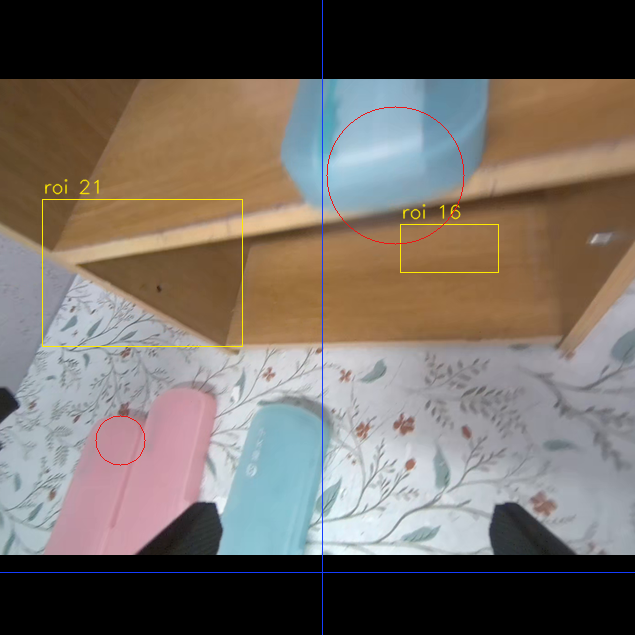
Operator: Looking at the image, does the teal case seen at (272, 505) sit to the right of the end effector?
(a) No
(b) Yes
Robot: a
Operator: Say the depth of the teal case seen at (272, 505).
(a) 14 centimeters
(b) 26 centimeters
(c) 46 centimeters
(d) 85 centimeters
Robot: b
